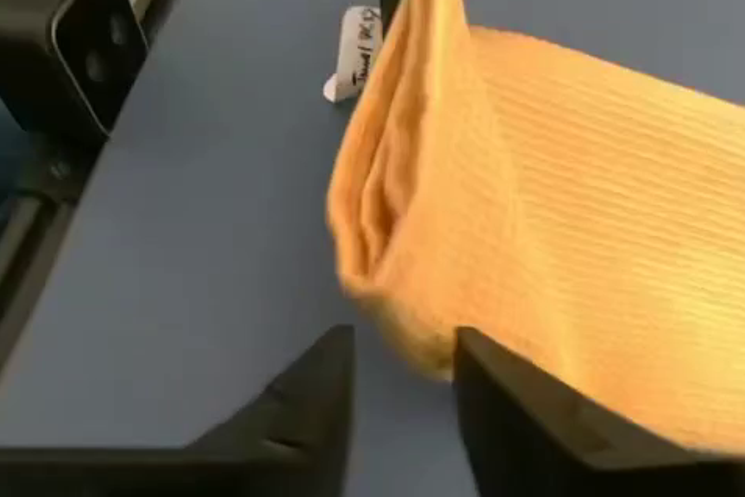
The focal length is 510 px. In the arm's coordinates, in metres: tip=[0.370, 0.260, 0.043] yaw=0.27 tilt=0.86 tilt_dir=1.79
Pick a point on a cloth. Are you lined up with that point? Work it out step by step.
Cloth: at (581, 210)
Going straight down, the gripper lands at: (402, 355)
Offset right in the image ≈ 0.065 m
Offset up in the image ≈ 0.057 m
Image right, in the arm's axes = (cos(yaw), sin(yaw)) = (cos(0.27), sin(0.27)) = (0.964, 0.267)
Image up, in the arm's axes = (-sin(yaw), cos(yaw)) = (-0.267, 0.964)
Move = offset right × image right + offset up × image up = 0.065 × (0.964, 0.267) + 0.057 × (-0.267, 0.964) = (0.047, 0.072) m
New position = tip + move = (0.370, 0.260) + (0.047, 0.072) = (0.417, 0.332) m
Length of the move = √(0.047² + 0.072²) = 0.086 m
Lined up (within 0.02 m)? 0.086 ≥ 0.02, so no
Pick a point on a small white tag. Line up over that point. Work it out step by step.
Small white tag: at (363, 17)
Going straight down, the gripper lands at: (402, 355)
Offset right in the image ≈ -0.007 m
Offset up in the image ≈ 0.146 m
Image right, in the arm's axes = (cos(yaw), sin(yaw)) = (cos(0.27), sin(0.27)) = (0.964, 0.267)
Image up, in the arm's axes = (-sin(yaw), cos(yaw)) = (-0.267, 0.964)
Move = offset right × image right + offset up × image up = -0.007 × (0.964, 0.267) + 0.146 × (-0.267, 0.964) = (-0.046, 0.139) m
New position = tip + move = (0.370, 0.260) + (-0.046, 0.139) = (0.324, 0.399) m
Length of the move = √((-0.046)² + 0.139²) = 0.146 m
Already lined up (within 0.02 m)? 0.146 ≥ 0.02, so no
